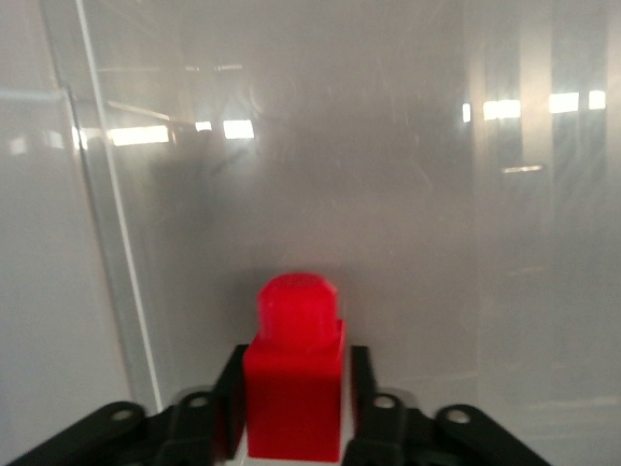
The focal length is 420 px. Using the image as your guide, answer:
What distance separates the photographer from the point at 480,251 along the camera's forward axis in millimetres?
154

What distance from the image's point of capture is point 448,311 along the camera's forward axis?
161mm

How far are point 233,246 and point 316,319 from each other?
47mm

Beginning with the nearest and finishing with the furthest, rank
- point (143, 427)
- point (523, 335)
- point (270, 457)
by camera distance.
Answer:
1. point (143, 427)
2. point (270, 457)
3. point (523, 335)

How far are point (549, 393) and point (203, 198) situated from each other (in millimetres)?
158

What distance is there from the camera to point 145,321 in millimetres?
176

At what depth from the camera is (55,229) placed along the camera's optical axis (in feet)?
0.563

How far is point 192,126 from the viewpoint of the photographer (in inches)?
6.11

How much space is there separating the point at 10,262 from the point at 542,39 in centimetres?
22.1

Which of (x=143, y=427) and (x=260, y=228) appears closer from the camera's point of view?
(x=143, y=427)

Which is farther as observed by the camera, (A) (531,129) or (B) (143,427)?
(A) (531,129)

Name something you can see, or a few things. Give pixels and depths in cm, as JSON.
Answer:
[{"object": "red block", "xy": [294, 380], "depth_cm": 13.3}]

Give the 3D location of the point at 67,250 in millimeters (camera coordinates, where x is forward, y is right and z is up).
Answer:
(173, -99, -7)

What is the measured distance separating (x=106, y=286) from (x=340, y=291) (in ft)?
0.316

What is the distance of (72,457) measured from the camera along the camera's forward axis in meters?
0.097

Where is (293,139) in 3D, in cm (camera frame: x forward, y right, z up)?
(15.2, -0.6, 3.4)

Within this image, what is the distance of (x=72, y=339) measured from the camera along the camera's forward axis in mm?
182

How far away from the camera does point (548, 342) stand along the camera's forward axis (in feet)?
0.523
